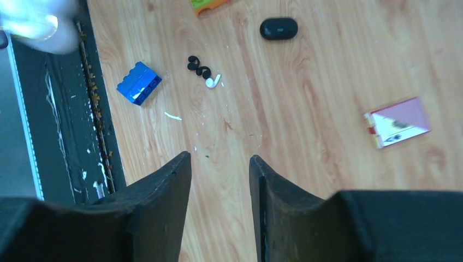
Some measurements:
Distance of the blue brick at (x=142, y=80) from the lens? A rough figure will do. -> 396 millimetres
Tell me the width of the blue brick at (x=142, y=80) in the real world. A rough figure will do. -> 63 millimetres
Based on this photo, what's the distance between the thin white scrap at (x=172, y=117) and the white earbud at (x=211, y=83)? A rough figure will do. -> 93 millimetres
